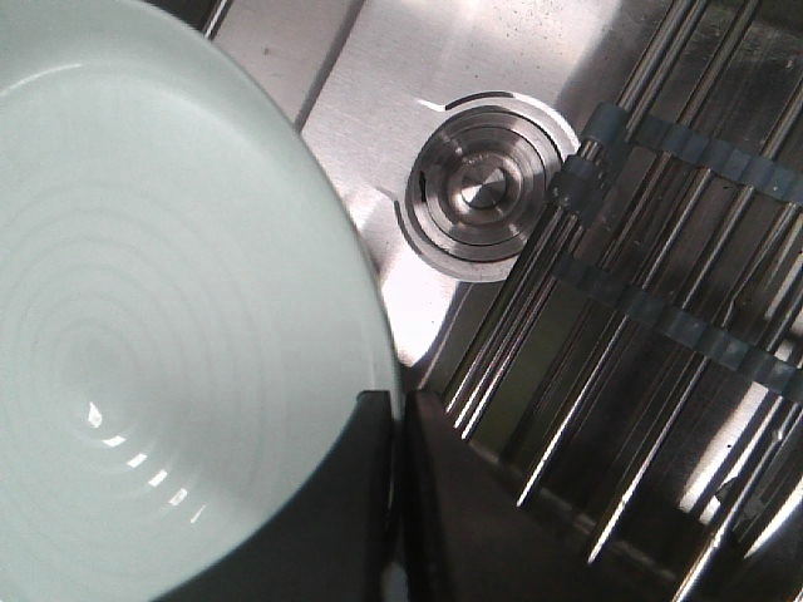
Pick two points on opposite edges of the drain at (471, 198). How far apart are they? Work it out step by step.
True size ≈ 12.1 cm
Edge pixels: (436, 267), (516, 112)
Apparent size = sqrt((516 - 436)^2 + (267 - 112)^2) = 174 px
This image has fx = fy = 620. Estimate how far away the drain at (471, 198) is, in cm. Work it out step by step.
Depth = focal length * true size / apparent size = 620 * 12.1 / 174 = 43.1 cm
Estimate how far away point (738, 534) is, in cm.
34.8
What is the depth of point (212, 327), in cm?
13.8
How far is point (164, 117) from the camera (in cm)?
13.6
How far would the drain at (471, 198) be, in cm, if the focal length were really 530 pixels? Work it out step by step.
Depth = focal length * true size / apparent size = 530 * 12.1 / 174 = 36.9 cm
